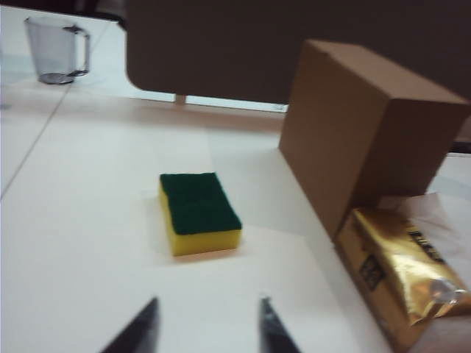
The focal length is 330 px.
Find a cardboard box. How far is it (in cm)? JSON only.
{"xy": [372, 128], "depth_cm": 32.0}
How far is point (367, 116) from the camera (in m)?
0.328
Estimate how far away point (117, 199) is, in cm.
38.5
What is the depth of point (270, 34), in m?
0.608
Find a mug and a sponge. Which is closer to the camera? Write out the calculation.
Mug: at (51, 36), depth ≈ 58.3 cm
Sponge: at (203, 223), depth ≈ 33.2 cm
Comparison: 33.2 < 58.3
Answer: sponge
